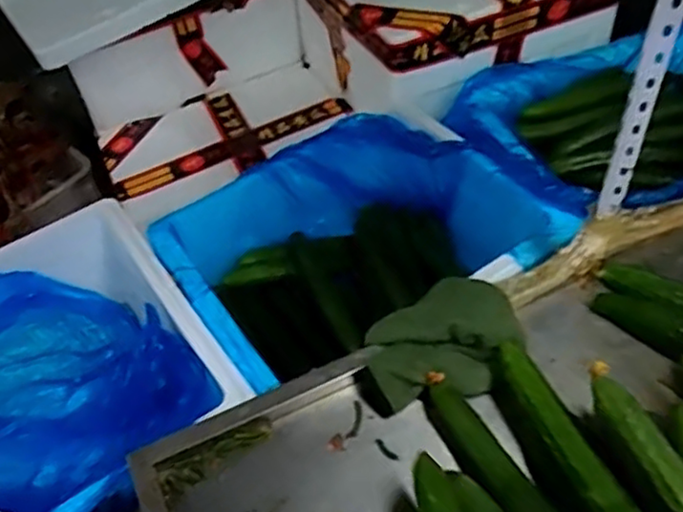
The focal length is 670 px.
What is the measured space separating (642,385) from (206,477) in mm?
407

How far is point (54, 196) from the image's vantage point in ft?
5.74

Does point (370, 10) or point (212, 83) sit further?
point (212, 83)

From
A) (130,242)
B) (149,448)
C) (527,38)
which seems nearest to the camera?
(149,448)

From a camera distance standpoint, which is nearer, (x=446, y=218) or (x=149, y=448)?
(x=149, y=448)

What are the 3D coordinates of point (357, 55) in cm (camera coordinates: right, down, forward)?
(2.8, -34.8, 117.0)

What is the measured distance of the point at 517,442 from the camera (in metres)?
0.59

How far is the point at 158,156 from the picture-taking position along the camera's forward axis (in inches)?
50.02

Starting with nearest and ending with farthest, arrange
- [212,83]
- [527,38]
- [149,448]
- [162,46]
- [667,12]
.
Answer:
[667,12] → [149,448] → [527,38] → [162,46] → [212,83]

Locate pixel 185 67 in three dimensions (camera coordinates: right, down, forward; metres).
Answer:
(-0.308, -0.373, 1.334)

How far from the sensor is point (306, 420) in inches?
24.38

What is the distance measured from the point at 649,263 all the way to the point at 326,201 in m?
0.51

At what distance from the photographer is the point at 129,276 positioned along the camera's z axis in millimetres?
1055

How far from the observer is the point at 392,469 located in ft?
1.91

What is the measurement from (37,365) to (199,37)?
687 millimetres

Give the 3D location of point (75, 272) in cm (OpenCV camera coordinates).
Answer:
(-40.1, 2.5, 101.6)

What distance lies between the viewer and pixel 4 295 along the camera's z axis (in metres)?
0.91

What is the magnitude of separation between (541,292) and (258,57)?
35.51 inches

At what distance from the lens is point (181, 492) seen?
1.926 ft

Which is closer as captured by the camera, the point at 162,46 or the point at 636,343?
the point at 636,343

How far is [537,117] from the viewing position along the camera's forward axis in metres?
1.05

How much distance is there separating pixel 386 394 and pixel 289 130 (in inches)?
30.59

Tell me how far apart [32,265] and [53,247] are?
1.54 inches
